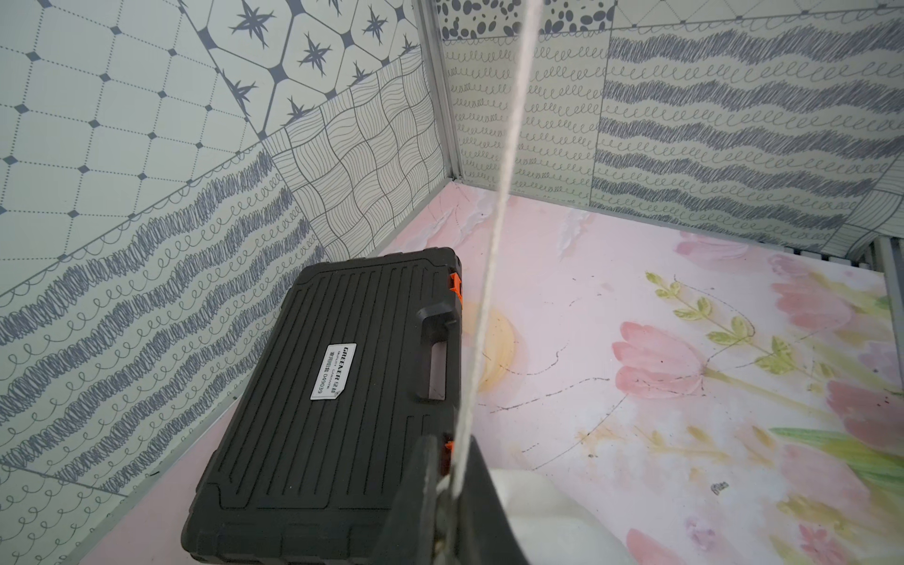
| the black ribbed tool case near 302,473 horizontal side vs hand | Left |
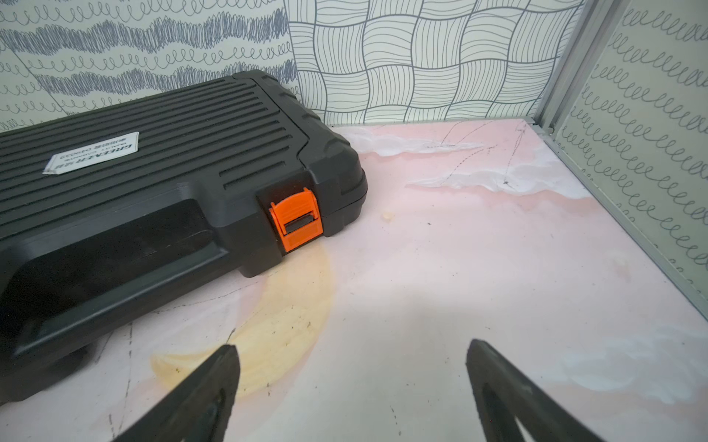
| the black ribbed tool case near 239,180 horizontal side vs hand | Left |
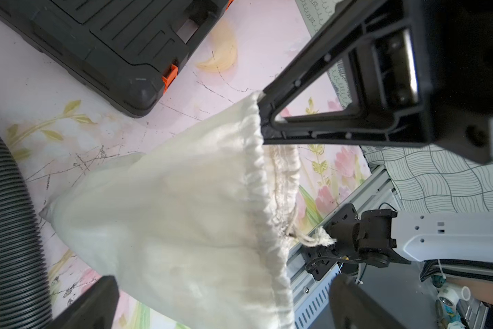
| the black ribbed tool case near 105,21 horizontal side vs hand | Left |
